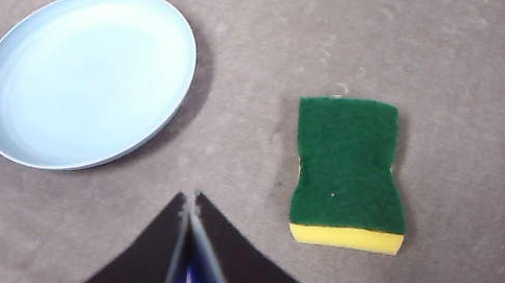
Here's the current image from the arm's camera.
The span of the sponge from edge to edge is six centimetres.
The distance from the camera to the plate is forty-three centimetres.
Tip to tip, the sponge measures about ten centimetres.
